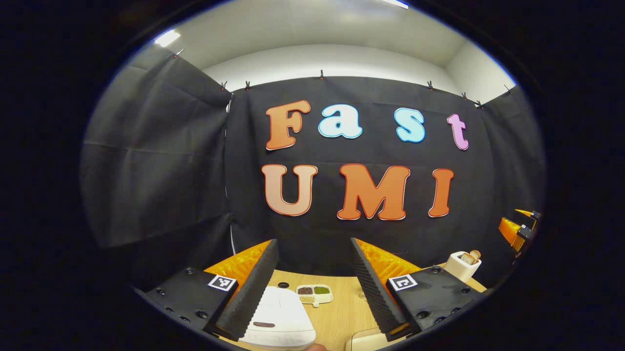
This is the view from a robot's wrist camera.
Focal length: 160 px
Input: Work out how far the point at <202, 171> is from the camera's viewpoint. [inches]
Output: about 28.5 inches
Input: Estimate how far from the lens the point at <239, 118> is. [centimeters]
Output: about 94.7 centimeters
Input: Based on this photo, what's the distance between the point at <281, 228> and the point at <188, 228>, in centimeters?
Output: about 54.0 centimeters
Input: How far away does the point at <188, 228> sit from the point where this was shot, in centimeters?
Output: about 57.2 centimeters
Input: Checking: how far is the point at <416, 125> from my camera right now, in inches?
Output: about 26.8 inches
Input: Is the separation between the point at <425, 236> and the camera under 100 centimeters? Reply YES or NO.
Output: YES
